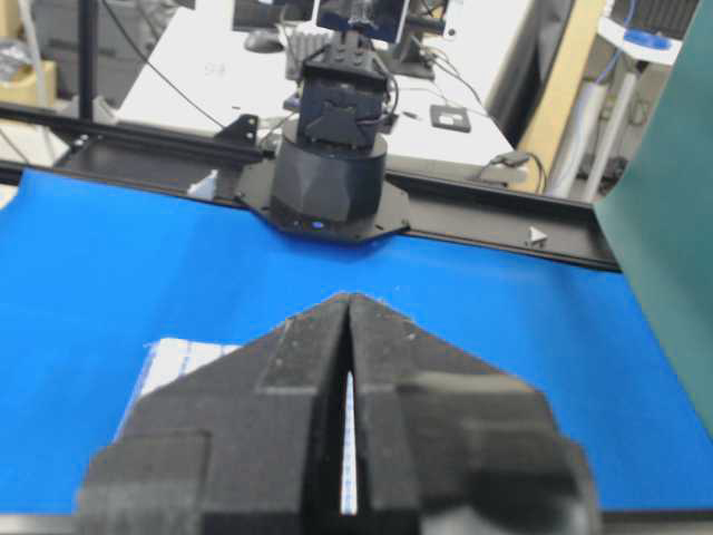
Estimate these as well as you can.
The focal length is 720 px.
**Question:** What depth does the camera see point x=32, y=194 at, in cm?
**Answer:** 78.2 centimetres

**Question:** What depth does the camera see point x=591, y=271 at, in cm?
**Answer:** 82.8 centimetres

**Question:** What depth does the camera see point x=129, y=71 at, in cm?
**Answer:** 268.6 centimetres

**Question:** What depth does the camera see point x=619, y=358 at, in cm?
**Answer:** 68.3 centimetres

